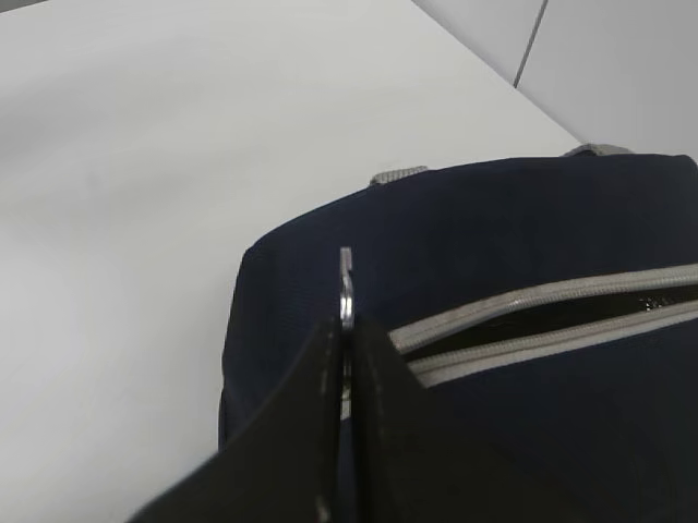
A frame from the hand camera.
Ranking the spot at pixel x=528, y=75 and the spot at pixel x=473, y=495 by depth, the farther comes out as the spot at pixel x=528, y=75.
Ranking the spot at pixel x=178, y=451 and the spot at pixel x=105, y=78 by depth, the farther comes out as the spot at pixel x=105, y=78.
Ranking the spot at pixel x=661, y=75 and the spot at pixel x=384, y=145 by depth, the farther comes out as the spot at pixel x=384, y=145.
